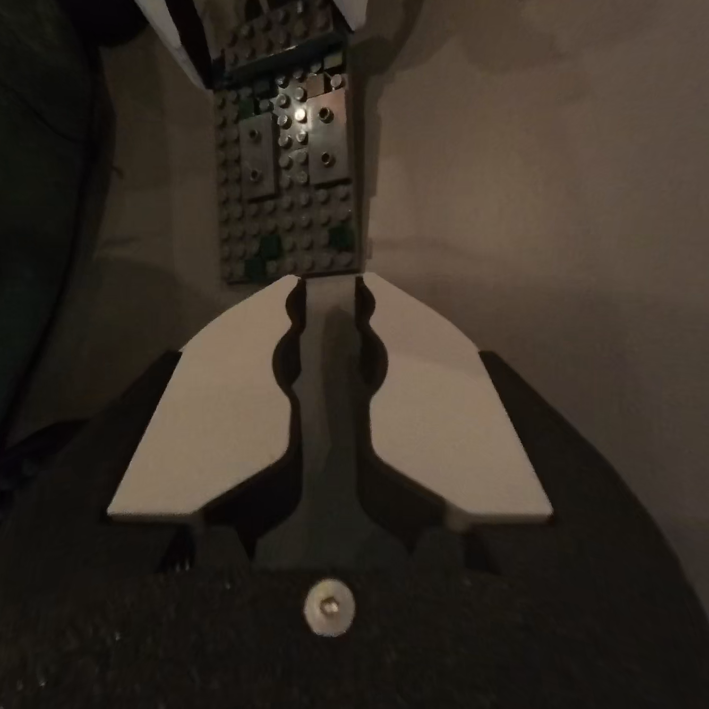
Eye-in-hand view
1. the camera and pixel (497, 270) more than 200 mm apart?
no
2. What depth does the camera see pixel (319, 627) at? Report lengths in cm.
5.5 cm
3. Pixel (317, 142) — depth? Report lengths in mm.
151 mm
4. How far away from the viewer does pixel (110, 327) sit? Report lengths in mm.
216 mm
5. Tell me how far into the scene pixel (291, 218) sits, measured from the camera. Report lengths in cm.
16.1 cm
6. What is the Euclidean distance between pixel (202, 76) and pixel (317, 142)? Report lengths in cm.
6.2 cm
